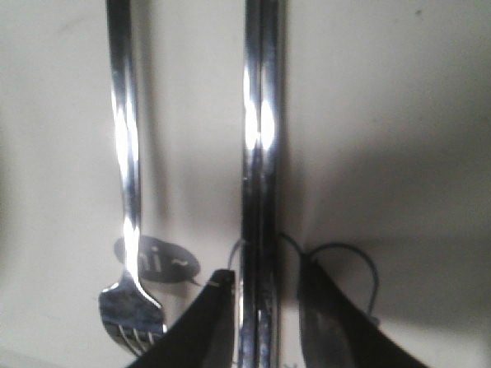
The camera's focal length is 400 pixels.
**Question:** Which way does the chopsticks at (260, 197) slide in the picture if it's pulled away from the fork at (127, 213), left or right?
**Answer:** right

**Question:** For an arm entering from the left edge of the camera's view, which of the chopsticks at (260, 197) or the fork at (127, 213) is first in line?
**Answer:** the fork

